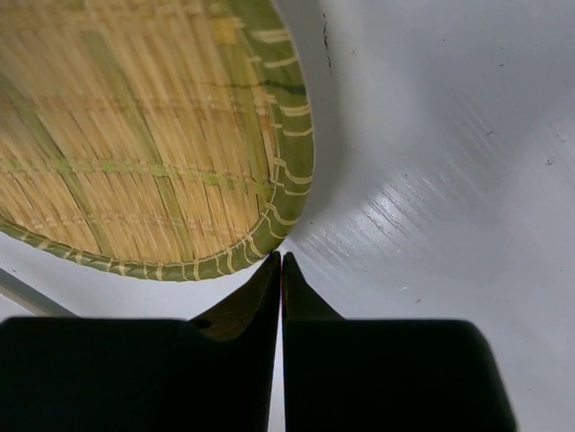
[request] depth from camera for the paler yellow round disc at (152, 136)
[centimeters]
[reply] 12.9 cm.
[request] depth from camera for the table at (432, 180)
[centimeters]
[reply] 12.3 cm.
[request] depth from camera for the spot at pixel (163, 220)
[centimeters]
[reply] 15.5 cm.
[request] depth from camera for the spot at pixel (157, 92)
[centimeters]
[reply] 11.8 cm.
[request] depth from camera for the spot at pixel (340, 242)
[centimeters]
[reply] 15.0 cm.
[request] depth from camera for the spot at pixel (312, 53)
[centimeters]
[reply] 10.7 cm.
